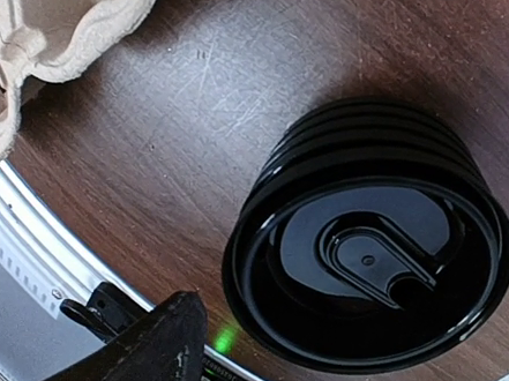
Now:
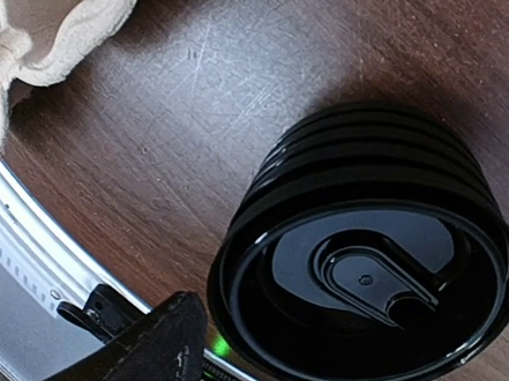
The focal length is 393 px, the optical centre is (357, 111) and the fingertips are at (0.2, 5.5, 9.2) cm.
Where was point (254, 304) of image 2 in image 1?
[265, 283]
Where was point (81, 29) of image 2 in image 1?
[99, 27]
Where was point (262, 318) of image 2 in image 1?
[272, 297]
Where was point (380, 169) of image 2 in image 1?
[382, 150]
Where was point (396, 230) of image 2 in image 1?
[397, 211]
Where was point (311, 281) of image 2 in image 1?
[316, 263]
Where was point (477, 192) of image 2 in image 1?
[470, 173]
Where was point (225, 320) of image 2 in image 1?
[237, 300]
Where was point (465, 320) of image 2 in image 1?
[462, 299]
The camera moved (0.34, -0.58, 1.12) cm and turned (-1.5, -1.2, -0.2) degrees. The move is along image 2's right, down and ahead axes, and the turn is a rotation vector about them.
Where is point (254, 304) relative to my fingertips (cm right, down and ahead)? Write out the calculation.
In image 1: (265, 283)
Lens distortion: too large to triangulate
Estimated depth ≈ 10.5 cm
Right of the camera ≈ -3.1 cm
Down from the camera ≈ 5.8 cm
Offset = (right, down, depth) − fingertips = (-3.1, 5.8, 10.5) − (0.2, 5.5, 9.2) = (-3.3, 0.3, 1.3) cm
Is that point where the fingertips would close? maybe
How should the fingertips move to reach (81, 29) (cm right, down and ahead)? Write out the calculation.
In image 1: (99, 27)
Lens distortion: too large to triangulate
Estimated depth ≈ 10.9 cm
Right of the camera ≈ -9.4 cm
Down from the camera ≈ -2.8 cm
Offset = (right, down, depth) − fingertips = (-9.4, -2.8, 10.9) − (0.2, 5.5, 9.2) = (-9.6, -8.3, 1.7) cm
Is that point where the fingertips would close? no
